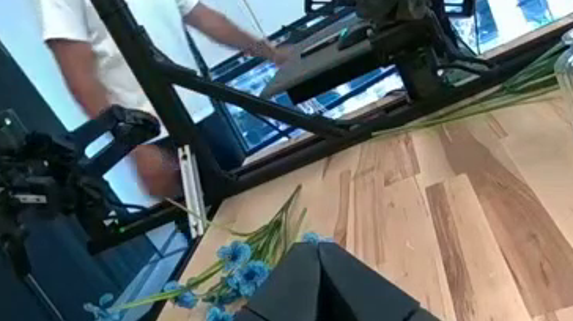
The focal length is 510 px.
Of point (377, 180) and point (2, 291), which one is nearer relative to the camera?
point (377, 180)

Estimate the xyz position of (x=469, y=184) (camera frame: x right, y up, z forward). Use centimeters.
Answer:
(17.9, -2.4, 50.5)

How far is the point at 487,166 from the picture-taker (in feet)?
1.72

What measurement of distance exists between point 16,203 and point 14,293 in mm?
1766

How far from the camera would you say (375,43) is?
70.8 centimetres

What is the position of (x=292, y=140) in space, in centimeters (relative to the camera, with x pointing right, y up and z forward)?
(0.9, 3.3, 89.1)

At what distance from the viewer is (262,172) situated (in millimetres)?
823

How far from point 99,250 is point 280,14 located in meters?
2.62

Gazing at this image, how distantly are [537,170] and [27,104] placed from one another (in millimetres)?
2783

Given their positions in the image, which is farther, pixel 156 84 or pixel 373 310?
pixel 156 84

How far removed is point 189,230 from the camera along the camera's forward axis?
0.76 metres

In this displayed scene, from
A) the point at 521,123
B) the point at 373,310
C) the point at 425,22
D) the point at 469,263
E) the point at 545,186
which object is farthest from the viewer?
the point at 425,22

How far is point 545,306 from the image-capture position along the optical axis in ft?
1.06

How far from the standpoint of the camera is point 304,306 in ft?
0.25

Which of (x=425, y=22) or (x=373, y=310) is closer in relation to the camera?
(x=373, y=310)

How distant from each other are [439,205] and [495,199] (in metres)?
0.05

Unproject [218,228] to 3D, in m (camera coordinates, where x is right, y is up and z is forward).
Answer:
(-0.098, -0.098, 0.729)

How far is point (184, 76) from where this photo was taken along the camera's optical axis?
774 millimetres

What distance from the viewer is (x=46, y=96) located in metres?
2.97

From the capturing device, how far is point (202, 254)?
0.67m

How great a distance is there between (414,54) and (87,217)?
0.61 metres

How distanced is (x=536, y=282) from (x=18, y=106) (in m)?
2.81

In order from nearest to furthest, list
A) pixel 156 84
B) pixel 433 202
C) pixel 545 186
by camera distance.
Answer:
pixel 545 186 → pixel 433 202 → pixel 156 84
